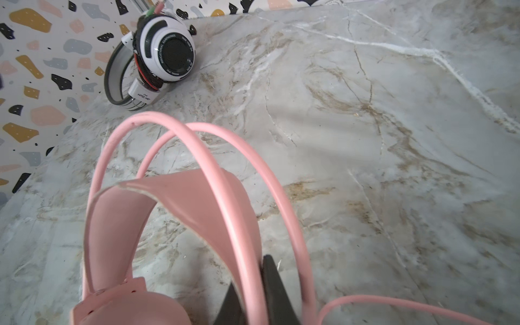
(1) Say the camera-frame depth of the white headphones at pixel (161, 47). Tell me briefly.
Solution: Roughly 30.5cm.
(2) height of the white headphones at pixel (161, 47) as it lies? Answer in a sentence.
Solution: It's 10.1cm tall.
